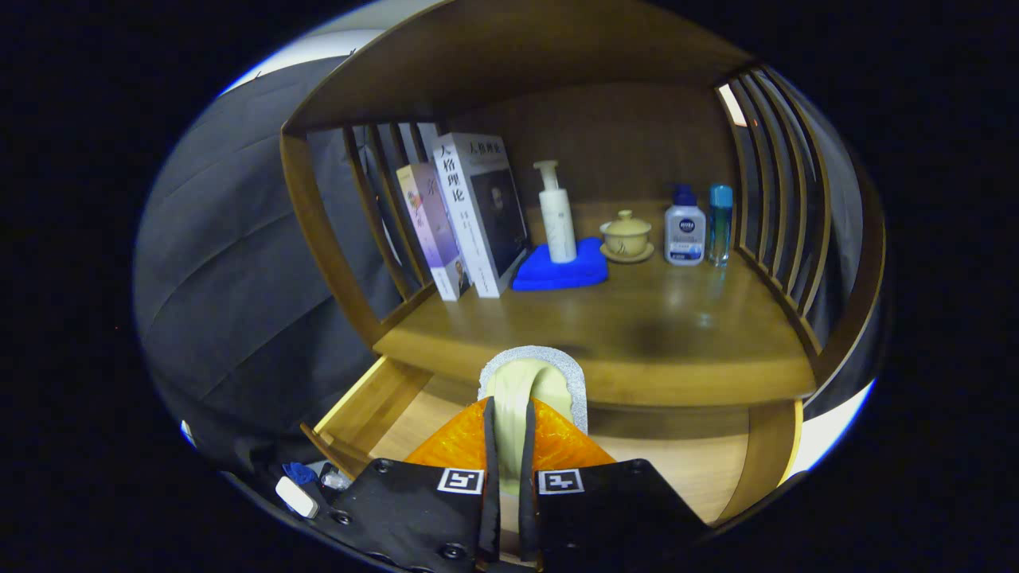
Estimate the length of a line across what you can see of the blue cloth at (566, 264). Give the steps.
True size ≈ 13.1 cm
Opposite edges: (518, 272), (605, 259)
Apparent size = √((605 − 518)² + (272 − 259)²) = 88 px
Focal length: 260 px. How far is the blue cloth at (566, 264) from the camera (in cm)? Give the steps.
Depth = focal length × true size ÷ apparent size = 260 × 13.1 ÷ 88 = 38.7 cm
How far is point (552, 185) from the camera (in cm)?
35.1
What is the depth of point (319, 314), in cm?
68.1
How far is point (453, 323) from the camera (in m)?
0.341
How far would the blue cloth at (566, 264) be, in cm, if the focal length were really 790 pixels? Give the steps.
Depth = focal length × true size ÷ apparent size = 790 × 13.1 ÷ 88 = 117.6 cm
